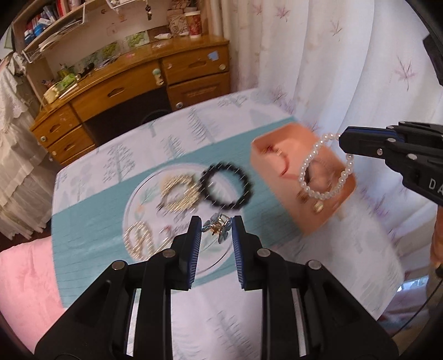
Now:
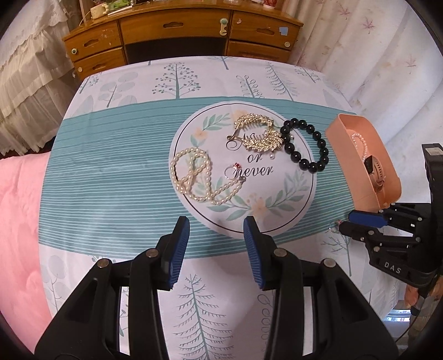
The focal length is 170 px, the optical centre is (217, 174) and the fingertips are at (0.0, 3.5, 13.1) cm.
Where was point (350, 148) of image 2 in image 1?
[271, 170]
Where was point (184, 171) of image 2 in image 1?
[134, 241]
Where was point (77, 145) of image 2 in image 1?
[67, 235]
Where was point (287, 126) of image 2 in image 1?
[205, 176]
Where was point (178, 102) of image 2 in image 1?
[122, 185]
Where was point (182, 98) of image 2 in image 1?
[124, 180]
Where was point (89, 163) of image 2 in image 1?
[78, 247]
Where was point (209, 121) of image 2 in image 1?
[144, 195]
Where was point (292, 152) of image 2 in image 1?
[211, 200]
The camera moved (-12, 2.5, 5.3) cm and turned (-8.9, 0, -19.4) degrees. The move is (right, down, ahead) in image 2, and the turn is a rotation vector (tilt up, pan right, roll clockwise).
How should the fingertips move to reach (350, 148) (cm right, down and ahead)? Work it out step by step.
Same point in image 1: (271, 170)
Lens distortion: too large to triangulate
Depth by eye ~ 20.1 cm
Right of the camera ~ 20.7 cm
Down from the camera ~ -4.1 cm
Offset = (right, down, depth) - fingertips = (20.7, -4.1, 20.1) - (0.0, 3.5, 13.1) = (20.7, -7.6, 7.0) cm
Between the fingers? no
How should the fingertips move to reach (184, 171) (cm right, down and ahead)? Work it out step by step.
Same point in image 1: (134, 241)
Lens distortion: too large to triangulate
Depth by eye ~ 20.1 cm
Right of the camera = (x - centre x) * depth / focal length = (184 - 217) * 20.1 / 170 = -3.9 cm
Down from the camera = (y - centre y) * depth / focal length = (171 - 174) * 20.1 / 170 = -0.4 cm
Offset = (right, down, depth) - fingertips = (-3.9, -0.4, 20.1) - (0.0, 3.5, 13.1) = (-3.9, -3.9, 7.0) cm
Between the fingers? no
